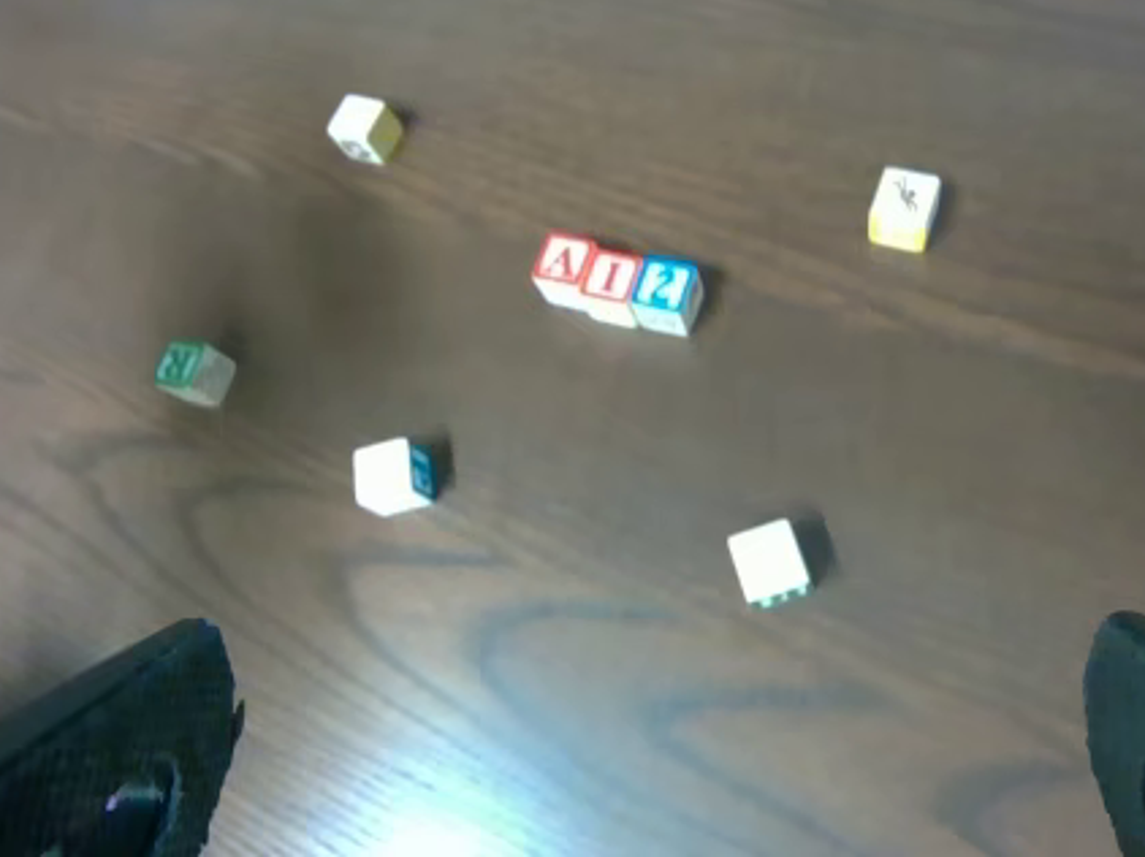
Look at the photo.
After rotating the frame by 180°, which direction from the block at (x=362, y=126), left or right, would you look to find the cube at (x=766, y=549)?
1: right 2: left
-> 2
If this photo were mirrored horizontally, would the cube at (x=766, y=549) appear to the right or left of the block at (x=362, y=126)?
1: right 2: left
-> 2
